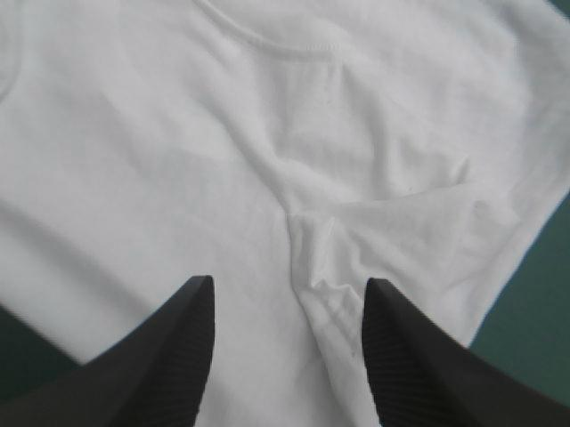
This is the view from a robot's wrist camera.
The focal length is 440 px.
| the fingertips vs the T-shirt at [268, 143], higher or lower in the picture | Lower. |
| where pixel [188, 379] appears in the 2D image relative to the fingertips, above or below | Below. |
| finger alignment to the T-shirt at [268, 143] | Left by 0.011 m, up by 0.007 m. |
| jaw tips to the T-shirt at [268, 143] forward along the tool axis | 0.159 m. |
